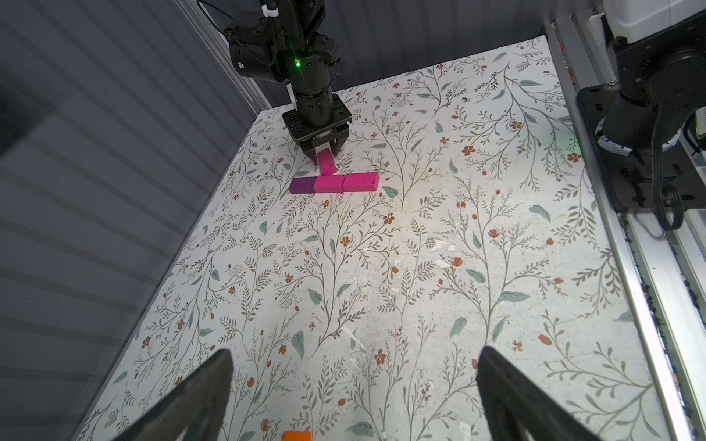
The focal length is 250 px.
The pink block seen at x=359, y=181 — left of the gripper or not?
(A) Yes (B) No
B

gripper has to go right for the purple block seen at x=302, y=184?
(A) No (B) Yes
A

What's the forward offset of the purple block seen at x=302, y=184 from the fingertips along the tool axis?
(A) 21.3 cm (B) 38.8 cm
B

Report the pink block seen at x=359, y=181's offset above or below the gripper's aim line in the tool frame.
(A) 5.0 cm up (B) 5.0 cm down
B

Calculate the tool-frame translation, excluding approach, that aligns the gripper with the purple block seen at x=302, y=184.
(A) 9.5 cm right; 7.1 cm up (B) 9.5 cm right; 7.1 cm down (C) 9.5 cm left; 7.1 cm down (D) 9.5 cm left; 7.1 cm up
C

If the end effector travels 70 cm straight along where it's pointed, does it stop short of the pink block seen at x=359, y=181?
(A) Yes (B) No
B

